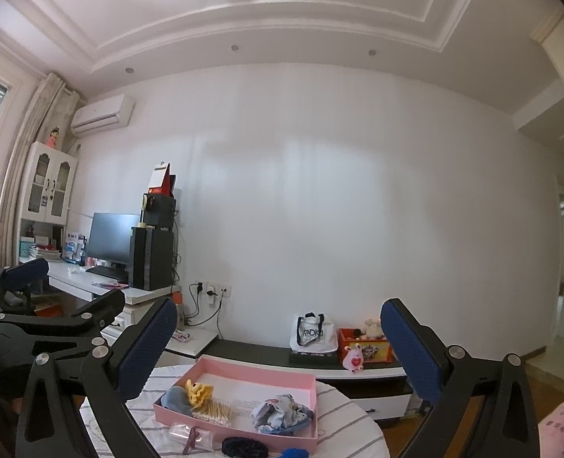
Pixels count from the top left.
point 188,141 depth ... 186.6cm
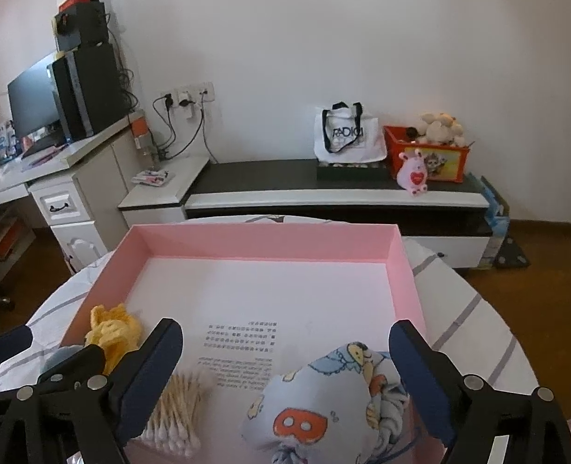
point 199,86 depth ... 120.2cm
